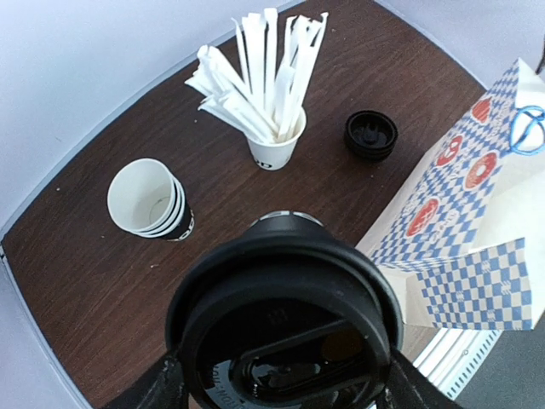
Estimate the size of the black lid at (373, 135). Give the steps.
Real size: about 8.6 cm
Endpoints: (345, 126), (395, 143)
Size in the image = sqrt((395 - 345)^2 + (143 - 126)^2) = 53 px
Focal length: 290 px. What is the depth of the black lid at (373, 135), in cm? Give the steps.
Depth = focal length * real size / size in the image = 290 * 8.6 / 53 = 47.1 cm
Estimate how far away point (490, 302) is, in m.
0.206
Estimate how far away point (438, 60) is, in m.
0.568
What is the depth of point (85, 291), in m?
0.404
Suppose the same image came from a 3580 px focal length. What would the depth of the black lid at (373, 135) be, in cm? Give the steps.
Depth = focal length * real size / size in the image = 3580 * 8.6 / 53 = 580.9 cm
